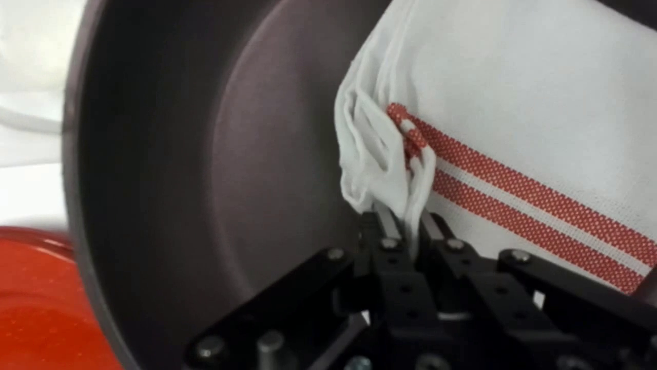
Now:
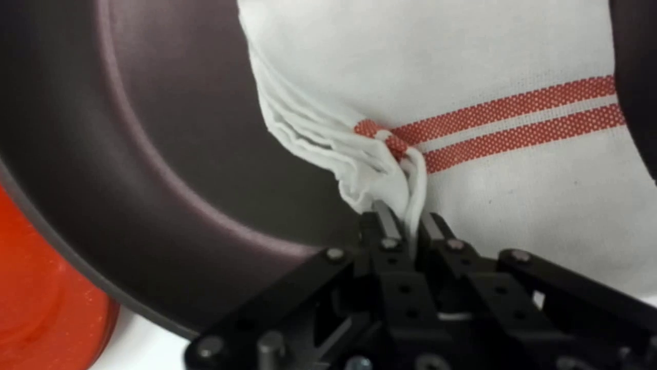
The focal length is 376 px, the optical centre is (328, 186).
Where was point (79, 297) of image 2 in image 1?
out of view
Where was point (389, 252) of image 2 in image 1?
on the gripper
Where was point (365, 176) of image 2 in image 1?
moved
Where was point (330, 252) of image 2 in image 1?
on the gripper
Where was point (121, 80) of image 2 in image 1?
[235, 247]
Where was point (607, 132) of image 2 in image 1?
out of view
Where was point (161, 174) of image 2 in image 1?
hidden
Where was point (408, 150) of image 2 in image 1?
moved
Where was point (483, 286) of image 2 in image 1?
on the gripper
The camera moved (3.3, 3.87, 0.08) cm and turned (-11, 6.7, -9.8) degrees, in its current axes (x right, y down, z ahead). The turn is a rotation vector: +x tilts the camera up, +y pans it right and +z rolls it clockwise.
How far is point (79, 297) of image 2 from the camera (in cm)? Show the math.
In image 1: out of view, so can't triangulate
Estimated depth ≈ 23.1 cm
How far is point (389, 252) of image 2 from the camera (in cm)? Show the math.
In image 1: it moves with the camera, so can't triangulate
Estimated depth ≈ 12.5 cm
